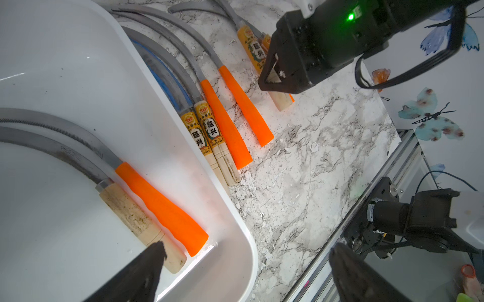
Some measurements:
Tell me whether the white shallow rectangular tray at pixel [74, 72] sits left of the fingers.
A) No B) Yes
B
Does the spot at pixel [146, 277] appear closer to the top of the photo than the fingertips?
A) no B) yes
A
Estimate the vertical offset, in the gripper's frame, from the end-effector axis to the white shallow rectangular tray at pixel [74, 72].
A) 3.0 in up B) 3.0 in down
A
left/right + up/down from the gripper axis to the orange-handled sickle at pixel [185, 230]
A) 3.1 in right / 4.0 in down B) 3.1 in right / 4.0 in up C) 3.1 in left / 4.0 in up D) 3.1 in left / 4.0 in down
D
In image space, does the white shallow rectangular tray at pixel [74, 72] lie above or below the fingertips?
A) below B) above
B
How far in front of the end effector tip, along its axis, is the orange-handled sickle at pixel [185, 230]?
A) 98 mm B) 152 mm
A
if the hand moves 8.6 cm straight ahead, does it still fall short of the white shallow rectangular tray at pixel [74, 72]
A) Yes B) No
A
